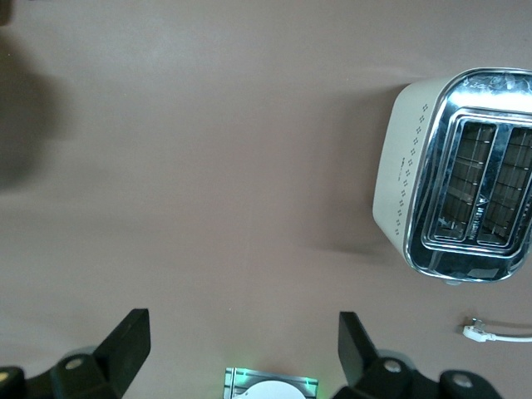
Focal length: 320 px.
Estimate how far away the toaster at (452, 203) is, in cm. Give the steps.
Real size ≈ 24.6 cm
Endpoints: (452, 77), (452, 283)
Size in the image = 283 - 77 = 206 px
Depth = focal length * real size / size in the image = 320 * 24.6 / 206 = 38.2 cm
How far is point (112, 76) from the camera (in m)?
0.528
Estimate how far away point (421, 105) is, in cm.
38.8
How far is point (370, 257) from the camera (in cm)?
59.0
